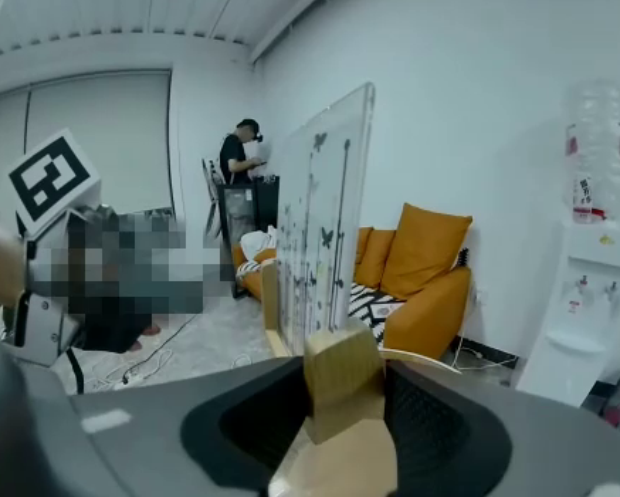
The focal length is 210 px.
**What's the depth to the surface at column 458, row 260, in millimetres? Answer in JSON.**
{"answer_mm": 897}

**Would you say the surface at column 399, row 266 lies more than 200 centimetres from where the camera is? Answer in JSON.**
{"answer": false}

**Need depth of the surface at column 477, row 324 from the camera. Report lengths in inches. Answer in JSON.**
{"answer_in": 33.9}

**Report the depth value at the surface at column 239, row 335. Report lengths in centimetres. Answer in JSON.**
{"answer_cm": 141.0}

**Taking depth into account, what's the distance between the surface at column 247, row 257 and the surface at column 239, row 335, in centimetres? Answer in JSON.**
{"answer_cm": 63.2}

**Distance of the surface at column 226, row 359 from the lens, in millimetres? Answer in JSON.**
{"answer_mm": 1185}

